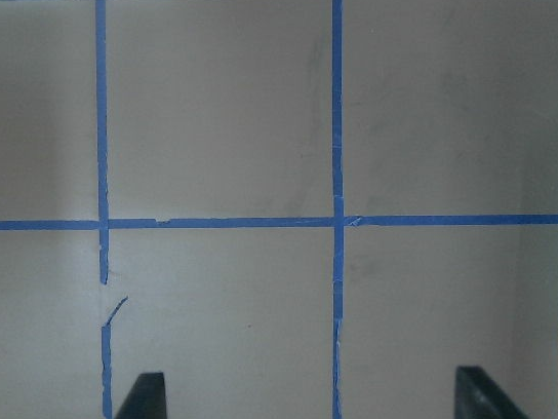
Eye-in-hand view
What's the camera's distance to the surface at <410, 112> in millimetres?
Around 487 millimeters.
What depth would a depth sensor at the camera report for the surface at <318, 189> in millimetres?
Around 493 millimeters.
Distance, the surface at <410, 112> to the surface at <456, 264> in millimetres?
Around 165 millimeters.
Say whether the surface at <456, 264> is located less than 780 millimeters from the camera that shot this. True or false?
True.
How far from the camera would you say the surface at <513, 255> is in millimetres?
Around 493 millimeters.
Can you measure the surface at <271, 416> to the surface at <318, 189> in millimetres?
Around 246 millimeters.
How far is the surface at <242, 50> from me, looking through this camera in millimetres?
Around 486 millimeters.
